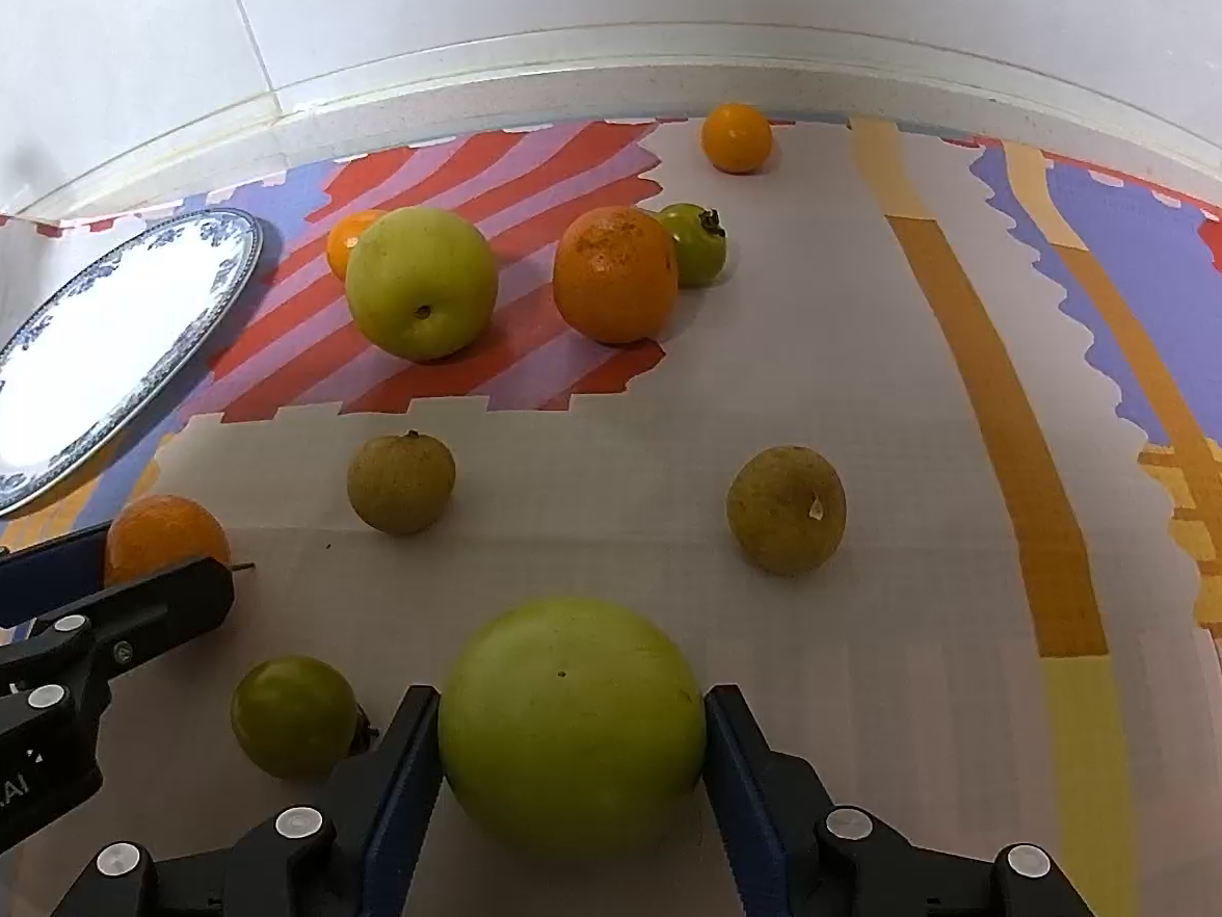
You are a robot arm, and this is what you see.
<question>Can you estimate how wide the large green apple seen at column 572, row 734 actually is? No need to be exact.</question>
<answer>Approximately 43 mm.</answer>
